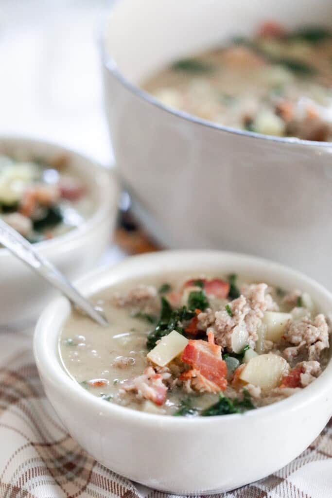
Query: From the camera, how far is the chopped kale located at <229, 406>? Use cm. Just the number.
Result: 38.1
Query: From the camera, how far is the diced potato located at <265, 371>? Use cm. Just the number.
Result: 39.9
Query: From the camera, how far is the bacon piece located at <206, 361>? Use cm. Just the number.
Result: 39.8
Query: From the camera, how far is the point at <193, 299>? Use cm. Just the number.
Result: 43.3
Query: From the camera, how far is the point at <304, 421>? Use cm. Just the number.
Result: 38.4
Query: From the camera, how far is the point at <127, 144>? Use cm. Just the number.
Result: 51.7
